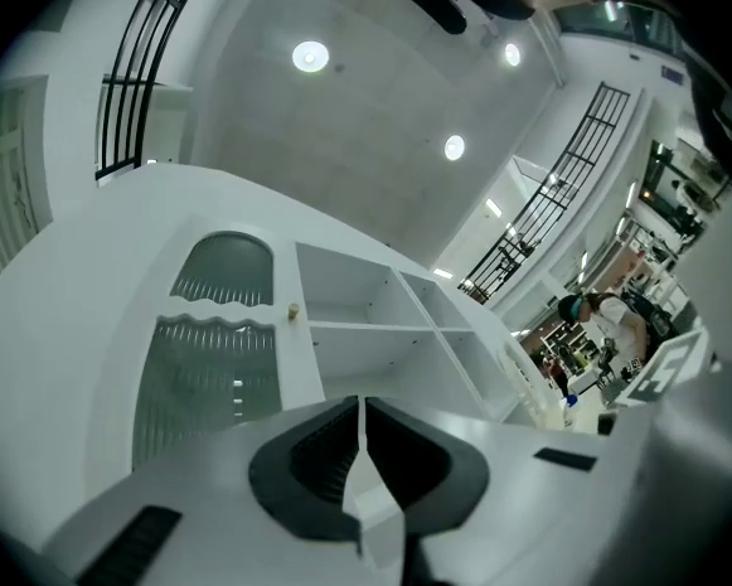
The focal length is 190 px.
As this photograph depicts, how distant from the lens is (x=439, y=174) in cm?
403.5

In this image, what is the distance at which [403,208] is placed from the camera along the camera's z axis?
457.6 centimetres

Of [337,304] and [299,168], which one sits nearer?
[337,304]

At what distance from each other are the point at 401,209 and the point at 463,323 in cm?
448.5

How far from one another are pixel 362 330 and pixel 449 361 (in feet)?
0.91

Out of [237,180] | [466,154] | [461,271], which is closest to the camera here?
[237,180]

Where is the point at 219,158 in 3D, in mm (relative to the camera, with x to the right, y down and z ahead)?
(-2839, -2676, 2721)

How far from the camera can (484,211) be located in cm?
477.3

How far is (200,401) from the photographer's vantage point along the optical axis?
0.16 meters

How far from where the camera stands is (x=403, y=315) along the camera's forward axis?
654mm

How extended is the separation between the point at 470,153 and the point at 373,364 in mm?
5381

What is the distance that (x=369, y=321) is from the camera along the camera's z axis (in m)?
0.81

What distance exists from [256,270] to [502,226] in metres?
6.73

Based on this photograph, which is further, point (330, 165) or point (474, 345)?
point (330, 165)

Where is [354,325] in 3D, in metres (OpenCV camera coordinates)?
(-0.024, 0.069, 0.395)

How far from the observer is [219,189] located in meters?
1.23

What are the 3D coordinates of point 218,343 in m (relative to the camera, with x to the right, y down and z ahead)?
(-0.206, 0.069, 0.220)

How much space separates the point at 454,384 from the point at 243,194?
1.91 meters

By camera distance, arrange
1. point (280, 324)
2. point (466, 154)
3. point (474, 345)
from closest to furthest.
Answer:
point (280, 324)
point (474, 345)
point (466, 154)

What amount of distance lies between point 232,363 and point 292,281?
211mm

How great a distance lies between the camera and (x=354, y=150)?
11.231 feet

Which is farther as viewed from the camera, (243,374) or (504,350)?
(504,350)

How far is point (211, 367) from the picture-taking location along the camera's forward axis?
19.2 centimetres
